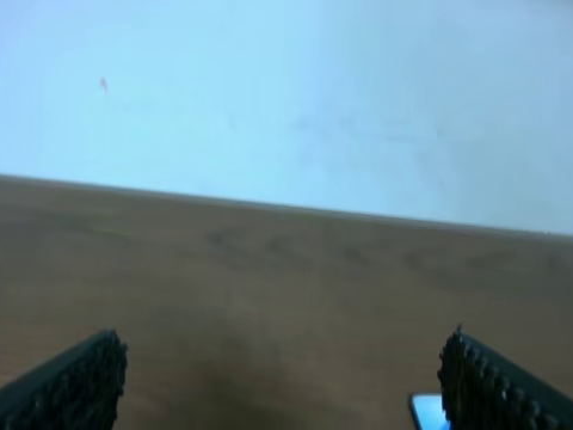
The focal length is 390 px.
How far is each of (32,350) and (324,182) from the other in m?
0.434

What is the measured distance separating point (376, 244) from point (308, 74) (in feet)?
0.875

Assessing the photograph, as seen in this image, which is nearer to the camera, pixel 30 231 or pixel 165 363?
pixel 165 363

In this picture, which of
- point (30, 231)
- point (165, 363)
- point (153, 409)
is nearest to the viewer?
point (153, 409)

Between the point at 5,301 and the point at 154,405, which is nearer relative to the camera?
the point at 154,405

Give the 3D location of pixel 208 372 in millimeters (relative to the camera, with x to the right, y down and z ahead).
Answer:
(-77, 155, 381)

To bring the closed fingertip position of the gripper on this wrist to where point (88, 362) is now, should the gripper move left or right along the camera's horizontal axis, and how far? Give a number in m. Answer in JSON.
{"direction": "left", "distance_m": 0.040}

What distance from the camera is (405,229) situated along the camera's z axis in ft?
2.082

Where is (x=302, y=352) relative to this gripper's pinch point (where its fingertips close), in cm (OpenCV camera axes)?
(1.8, 11.4, 32.0)

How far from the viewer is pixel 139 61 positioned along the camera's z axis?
50.9 centimetres

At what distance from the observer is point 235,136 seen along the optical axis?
0.572 metres

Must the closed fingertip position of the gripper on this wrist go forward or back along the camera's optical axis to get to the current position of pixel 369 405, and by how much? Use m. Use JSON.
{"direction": "forward", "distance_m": 0.283}

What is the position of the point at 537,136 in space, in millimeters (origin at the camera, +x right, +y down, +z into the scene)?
(383, -119, 587)

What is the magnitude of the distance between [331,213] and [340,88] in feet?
0.659

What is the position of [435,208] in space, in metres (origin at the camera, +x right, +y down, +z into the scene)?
(0.251, -0.011, 0.655)

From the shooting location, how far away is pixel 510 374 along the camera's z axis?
2.77 inches

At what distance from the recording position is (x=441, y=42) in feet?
1.662

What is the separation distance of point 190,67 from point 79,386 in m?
0.503

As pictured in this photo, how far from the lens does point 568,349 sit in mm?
475

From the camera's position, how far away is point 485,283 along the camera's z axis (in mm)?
554

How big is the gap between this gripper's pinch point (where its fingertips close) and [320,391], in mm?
321

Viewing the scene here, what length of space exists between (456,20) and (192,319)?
49.0cm

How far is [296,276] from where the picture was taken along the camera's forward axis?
510 millimetres

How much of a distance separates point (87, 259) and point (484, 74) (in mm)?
577

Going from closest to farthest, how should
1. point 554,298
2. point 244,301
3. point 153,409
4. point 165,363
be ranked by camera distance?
point 153,409
point 165,363
point 244,301
point 554,298

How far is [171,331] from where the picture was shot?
0.414m

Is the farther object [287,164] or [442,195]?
[442,195]
